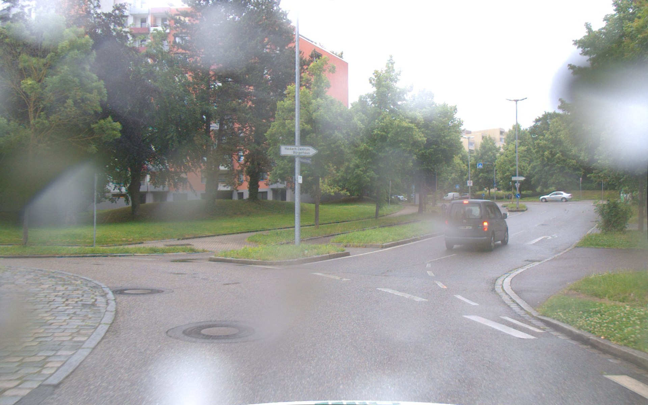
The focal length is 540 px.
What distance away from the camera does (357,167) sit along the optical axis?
38.3 meters

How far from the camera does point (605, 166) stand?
80.3 ft

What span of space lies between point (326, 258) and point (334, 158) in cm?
1796

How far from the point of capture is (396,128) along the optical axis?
124 feet

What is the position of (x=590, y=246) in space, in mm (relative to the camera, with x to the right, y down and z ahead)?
(9961, 1725, 20827)

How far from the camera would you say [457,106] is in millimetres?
50783

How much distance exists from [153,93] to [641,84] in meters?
31.2

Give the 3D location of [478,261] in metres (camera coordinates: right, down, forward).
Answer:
(4.58, 1.81, 16.71)

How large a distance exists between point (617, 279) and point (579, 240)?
496 inches

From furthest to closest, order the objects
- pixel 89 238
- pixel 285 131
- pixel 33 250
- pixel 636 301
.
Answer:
pixel 285 131, pixel 89 238, pixel 33 250, pixel 636 301

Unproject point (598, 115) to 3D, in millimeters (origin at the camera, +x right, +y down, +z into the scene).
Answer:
(11436, -3361, 23115)

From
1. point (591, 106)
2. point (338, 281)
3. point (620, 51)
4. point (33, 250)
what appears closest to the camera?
point (620, 51)

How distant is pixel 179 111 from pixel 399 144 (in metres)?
16.1

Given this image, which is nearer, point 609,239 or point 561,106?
point 609,239

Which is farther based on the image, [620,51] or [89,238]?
[89,238]

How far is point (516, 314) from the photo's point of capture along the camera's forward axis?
27.5ft

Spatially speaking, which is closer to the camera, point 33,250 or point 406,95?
point 33,250

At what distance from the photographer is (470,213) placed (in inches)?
855

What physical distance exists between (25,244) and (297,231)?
13597mm

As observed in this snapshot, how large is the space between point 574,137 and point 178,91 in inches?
1142

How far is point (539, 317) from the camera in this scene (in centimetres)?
810

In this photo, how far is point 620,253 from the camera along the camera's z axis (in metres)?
17.8

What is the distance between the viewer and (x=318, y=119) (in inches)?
1167
